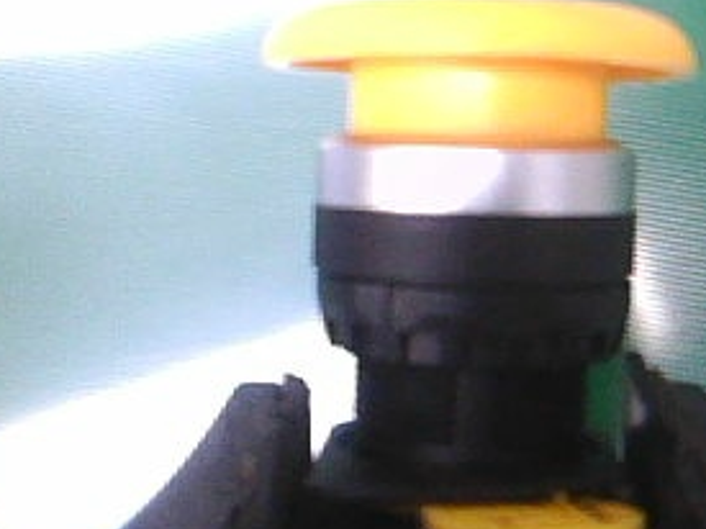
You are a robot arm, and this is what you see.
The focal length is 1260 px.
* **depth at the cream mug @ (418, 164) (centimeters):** Not visible.
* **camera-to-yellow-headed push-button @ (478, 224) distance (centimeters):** 10.7
